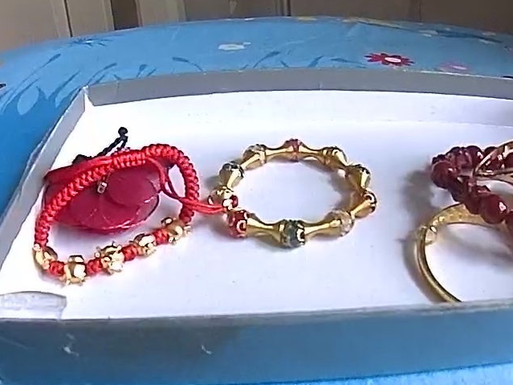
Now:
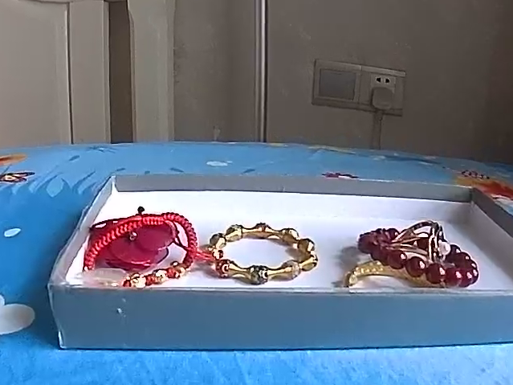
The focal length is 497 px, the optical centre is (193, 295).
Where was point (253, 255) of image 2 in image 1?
[283, 194]
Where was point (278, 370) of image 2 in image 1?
out of view
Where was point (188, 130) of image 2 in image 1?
[200, 4]
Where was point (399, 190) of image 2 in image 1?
[472, 87]
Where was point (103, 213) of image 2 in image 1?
[68, 149]
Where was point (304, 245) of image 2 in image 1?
[355, 175]
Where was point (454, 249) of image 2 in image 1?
out of view
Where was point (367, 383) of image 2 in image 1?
out of view
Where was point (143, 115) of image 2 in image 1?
out of view
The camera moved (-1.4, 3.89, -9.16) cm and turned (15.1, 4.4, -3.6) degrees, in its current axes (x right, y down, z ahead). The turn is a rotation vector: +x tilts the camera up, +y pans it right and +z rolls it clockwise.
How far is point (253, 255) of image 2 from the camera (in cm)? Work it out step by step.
In image 1: (283, 194)
Lens distortion: small
Corrected for the turn = (283, 194) rotated by (-15.1, -4.4, 3.6) degrees = (245, 331)
Disparity in y = 331 - 255 = 76 px
Pixels from centre = 331 - 295 = 36 px
Depth = (focal length * move down - pixels from centre * move ahead) / disparity = (497 * 3.89 - 36 * (-9.16)) / 76 = (1933.33 - (-329.76)) / 76 = 2263.09 / 76 = 29.8 cm
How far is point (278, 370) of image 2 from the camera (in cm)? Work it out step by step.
In image 1: out of view, so can't triangulate
Estimated depth ~ 21.3 cm
